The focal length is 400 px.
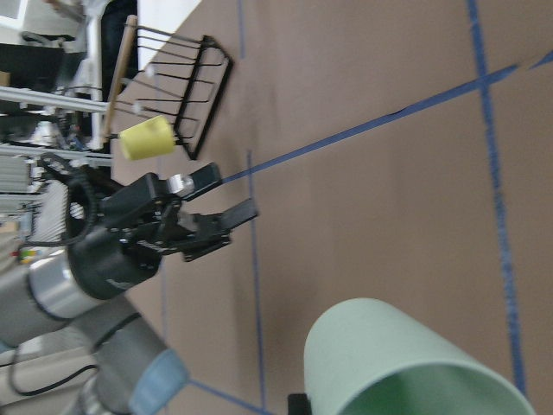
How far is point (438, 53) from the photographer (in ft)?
1.37

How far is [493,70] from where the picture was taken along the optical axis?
37.4cm

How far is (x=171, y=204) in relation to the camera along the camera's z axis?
0.41 m

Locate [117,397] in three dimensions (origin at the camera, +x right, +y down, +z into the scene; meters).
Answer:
(-0.197, 0.234, 0.489)

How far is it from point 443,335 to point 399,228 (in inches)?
4.75

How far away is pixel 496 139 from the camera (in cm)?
37.2

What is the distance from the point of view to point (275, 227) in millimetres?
637

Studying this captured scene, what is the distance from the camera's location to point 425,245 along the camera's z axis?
42.9 cm

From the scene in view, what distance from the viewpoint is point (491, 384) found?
0.14 metres

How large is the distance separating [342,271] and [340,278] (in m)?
0.01

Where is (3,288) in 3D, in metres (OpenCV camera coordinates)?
(-0.288, 0.086, 0.417)

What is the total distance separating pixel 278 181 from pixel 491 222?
1.075 feet

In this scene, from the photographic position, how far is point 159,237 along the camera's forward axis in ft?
1.38

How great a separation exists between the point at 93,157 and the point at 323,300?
168.0cm

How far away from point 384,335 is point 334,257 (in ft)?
1.30

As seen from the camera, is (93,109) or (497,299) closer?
(497,299)

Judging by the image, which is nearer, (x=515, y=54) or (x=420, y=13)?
(x=515, y=54)

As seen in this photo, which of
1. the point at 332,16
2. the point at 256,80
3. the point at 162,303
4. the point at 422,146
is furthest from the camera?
the point at 162,303

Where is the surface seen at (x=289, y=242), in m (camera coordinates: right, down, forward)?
(0.017, 0.055, 0.609)

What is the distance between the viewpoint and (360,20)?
1.648 feet

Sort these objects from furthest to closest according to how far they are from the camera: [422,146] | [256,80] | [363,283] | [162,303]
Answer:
[162,303] > [256,80] > [363,283] > [422,146]

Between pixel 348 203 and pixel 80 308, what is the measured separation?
33.4 cm

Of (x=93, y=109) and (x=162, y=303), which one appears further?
(x=93, y=109)
